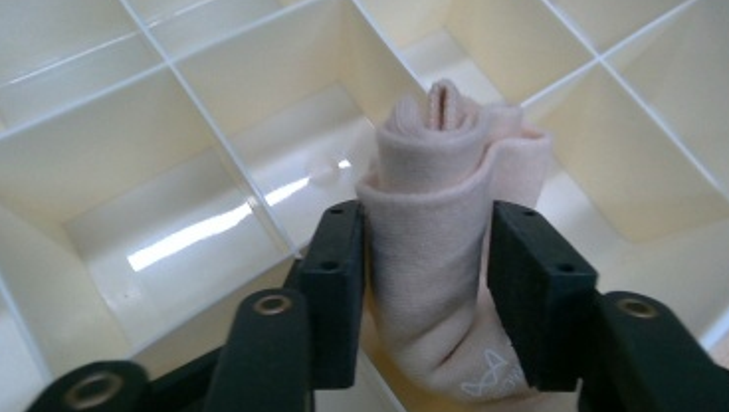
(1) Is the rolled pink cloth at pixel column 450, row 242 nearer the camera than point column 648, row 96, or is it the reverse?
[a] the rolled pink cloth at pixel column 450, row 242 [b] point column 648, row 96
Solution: a
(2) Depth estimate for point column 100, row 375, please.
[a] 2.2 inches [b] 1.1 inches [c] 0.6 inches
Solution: a
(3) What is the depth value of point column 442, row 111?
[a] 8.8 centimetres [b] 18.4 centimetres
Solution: a
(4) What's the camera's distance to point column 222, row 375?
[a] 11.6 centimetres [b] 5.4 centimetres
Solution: b
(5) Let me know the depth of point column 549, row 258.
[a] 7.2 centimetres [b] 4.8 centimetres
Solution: a
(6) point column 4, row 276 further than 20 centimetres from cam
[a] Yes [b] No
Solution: b
